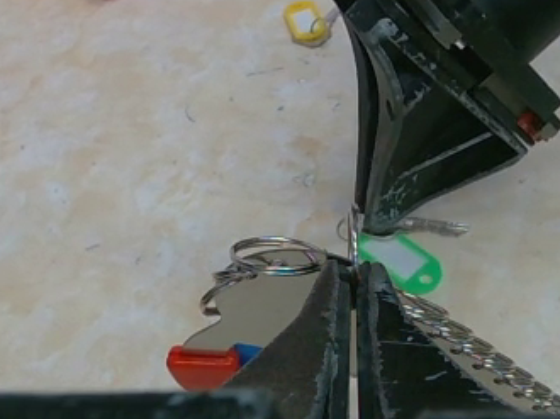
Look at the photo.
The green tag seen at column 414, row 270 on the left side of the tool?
no

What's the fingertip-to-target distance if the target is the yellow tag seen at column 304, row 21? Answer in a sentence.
The separation between the fingertips and the yellow tag seen at column 304, row 21 measures 32.8 cm.

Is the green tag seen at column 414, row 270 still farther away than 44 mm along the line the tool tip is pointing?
yes

